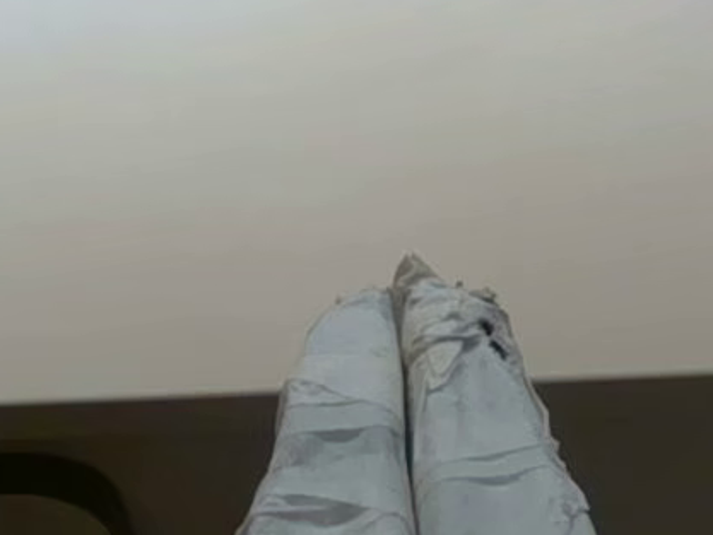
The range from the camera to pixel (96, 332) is 30 cm.
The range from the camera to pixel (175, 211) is 34 cm.
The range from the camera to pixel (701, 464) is 30 cm.
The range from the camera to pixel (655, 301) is 30 cm.
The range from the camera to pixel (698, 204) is 33 cm.
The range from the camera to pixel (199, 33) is 43 cm.
